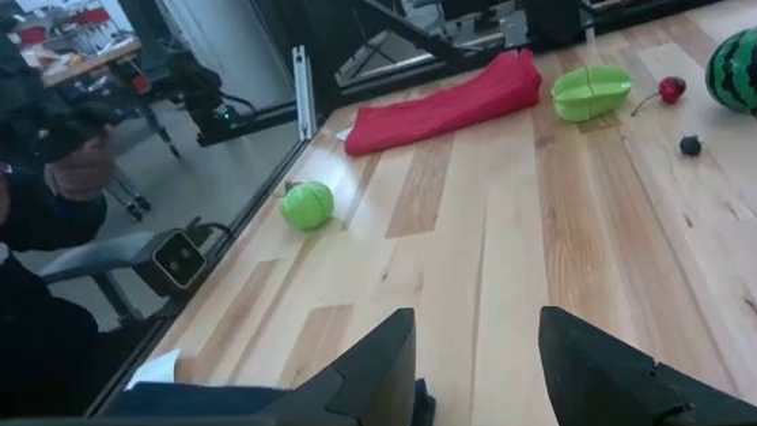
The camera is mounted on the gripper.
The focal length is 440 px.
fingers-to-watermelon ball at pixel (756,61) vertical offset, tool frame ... up: 71 mm
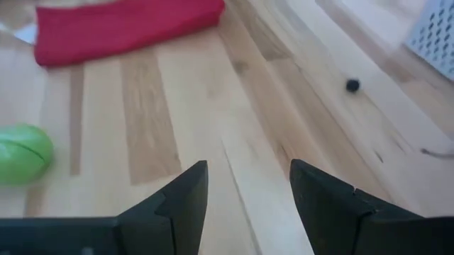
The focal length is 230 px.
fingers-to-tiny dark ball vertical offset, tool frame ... up: 9 mm
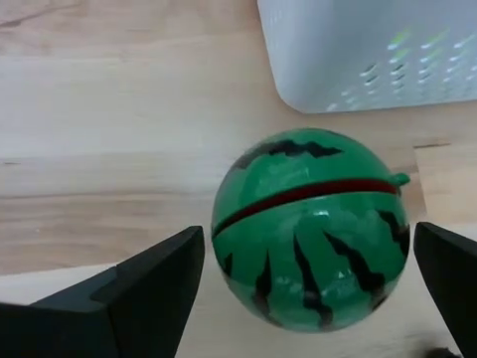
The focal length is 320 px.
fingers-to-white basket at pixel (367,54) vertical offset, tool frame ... up: 58 mm
